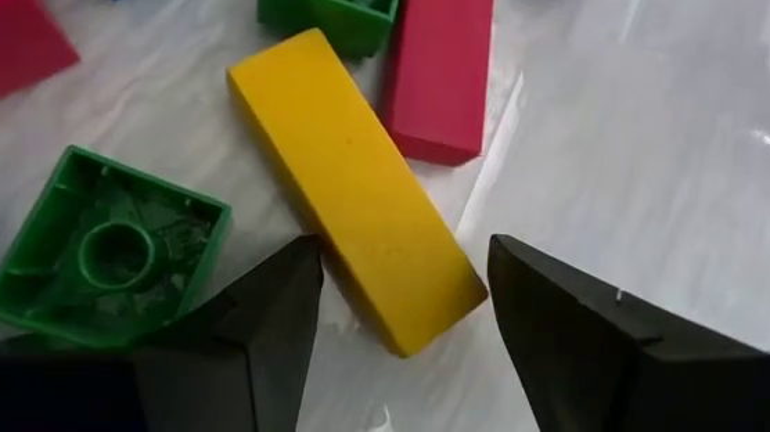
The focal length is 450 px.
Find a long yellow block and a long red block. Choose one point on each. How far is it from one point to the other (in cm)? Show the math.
Long yellow block: at (348, 190), depth ≈ 10.1 cm
Long red block: at (445, 46), depth ≈ 11.7 cm
Offset in the image plane ≈ 4.5 cm
Depth offset = 11.7 - 10.1 = 1.6 cm
Straight-line distance = sqrt(offset in the image plane^2 + depth offset^2) = sqrt(4.5^2 + 1.6^2) = 4.8 cm
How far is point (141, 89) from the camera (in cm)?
11.2
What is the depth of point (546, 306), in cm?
7.9
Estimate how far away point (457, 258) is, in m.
0.10
